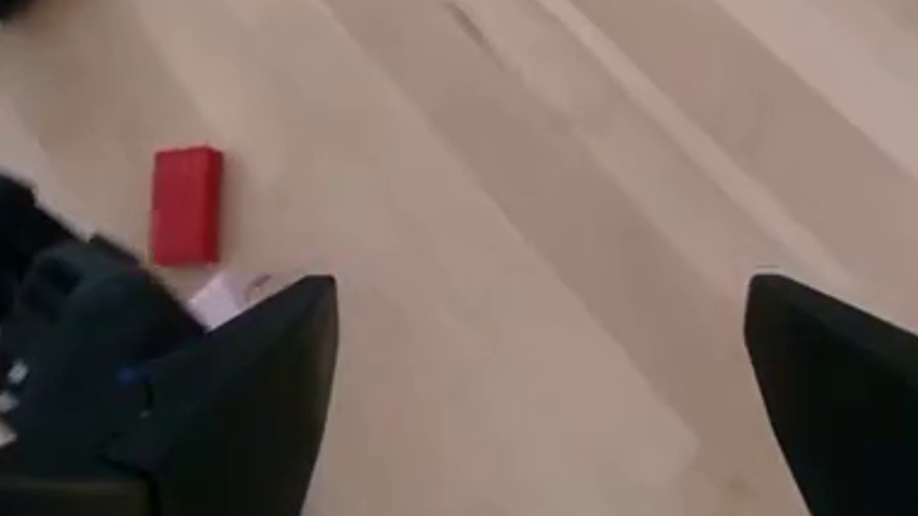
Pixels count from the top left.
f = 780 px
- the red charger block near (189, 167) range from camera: 42 centimeters
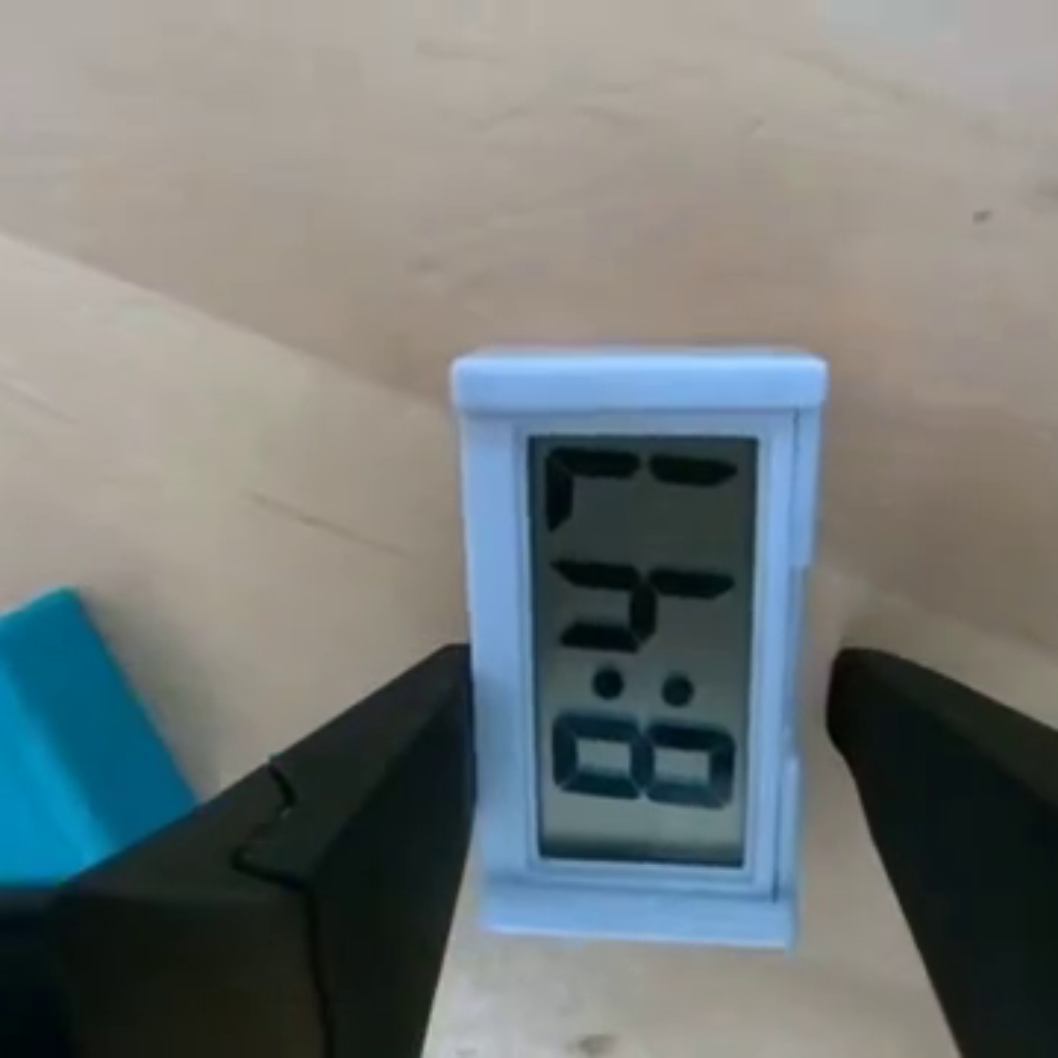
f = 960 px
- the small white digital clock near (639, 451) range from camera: 9 centimeters
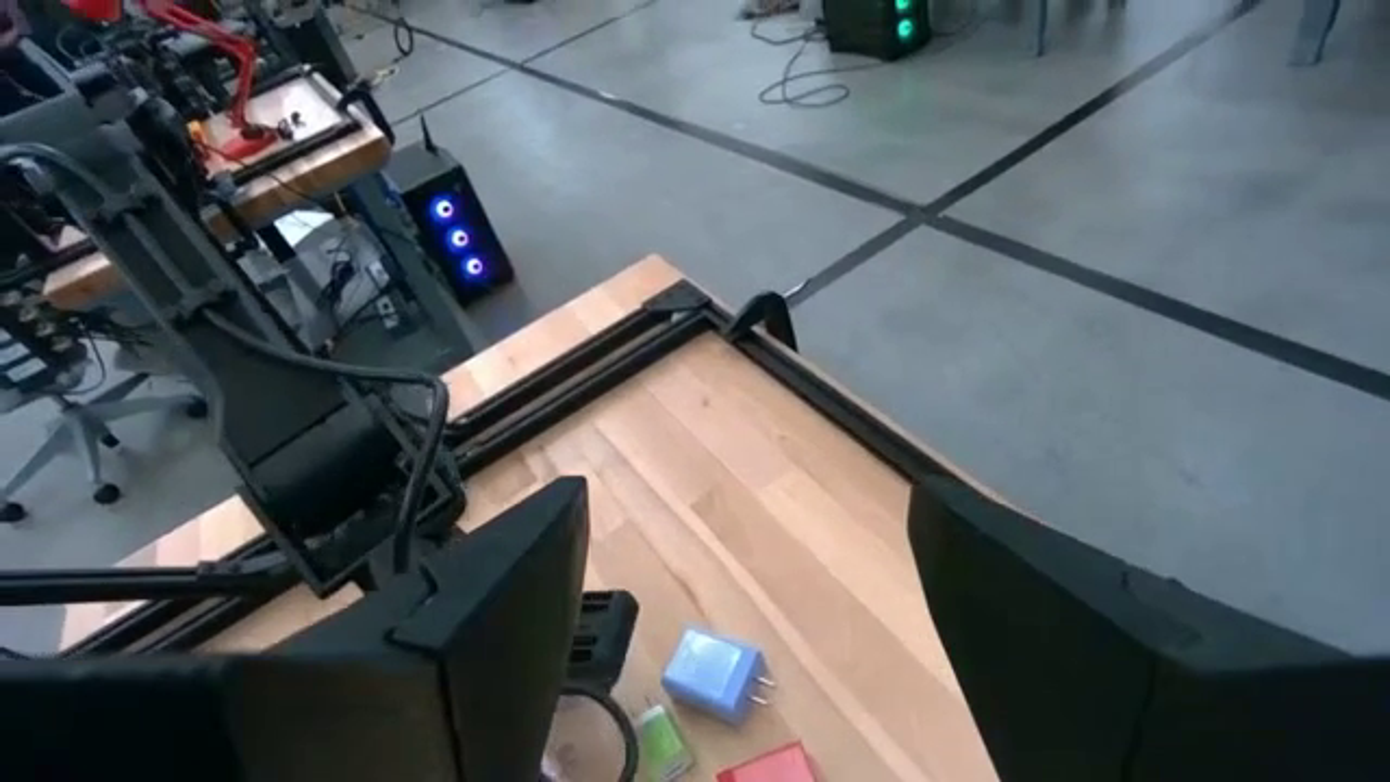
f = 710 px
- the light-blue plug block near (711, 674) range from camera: 46 centimeters
